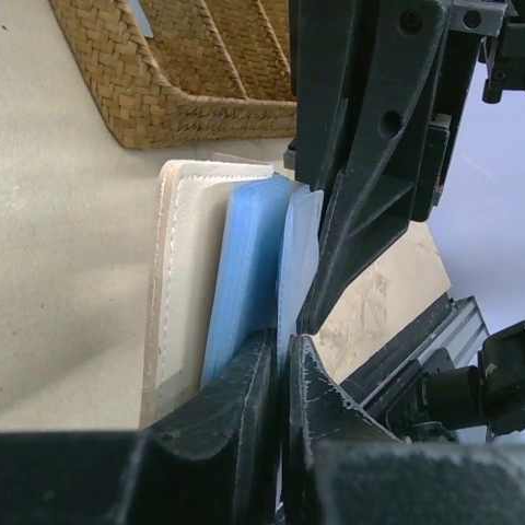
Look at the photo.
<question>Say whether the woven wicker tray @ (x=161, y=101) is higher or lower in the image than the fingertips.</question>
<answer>Higher</answer>
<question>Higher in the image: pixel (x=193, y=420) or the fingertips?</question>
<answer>The fingertips</answer>
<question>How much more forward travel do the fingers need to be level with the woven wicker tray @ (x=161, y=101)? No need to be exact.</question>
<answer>192mm</answer>
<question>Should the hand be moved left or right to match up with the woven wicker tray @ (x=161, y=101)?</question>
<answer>Left</answer>
